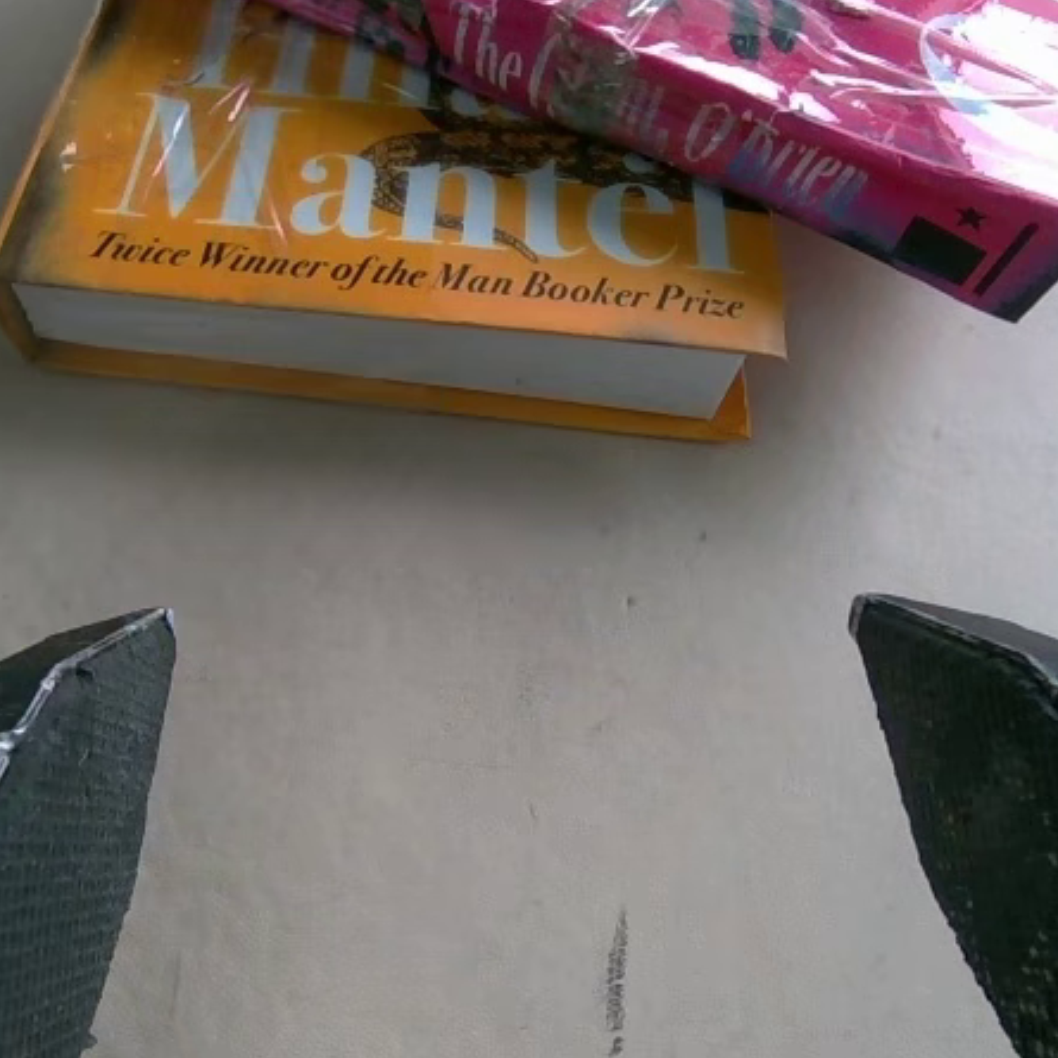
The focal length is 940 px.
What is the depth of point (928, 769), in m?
0.087
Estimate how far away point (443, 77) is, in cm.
19.7
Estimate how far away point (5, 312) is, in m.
0.175
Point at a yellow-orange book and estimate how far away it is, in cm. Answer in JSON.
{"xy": [257, 203], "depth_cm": 18.2}
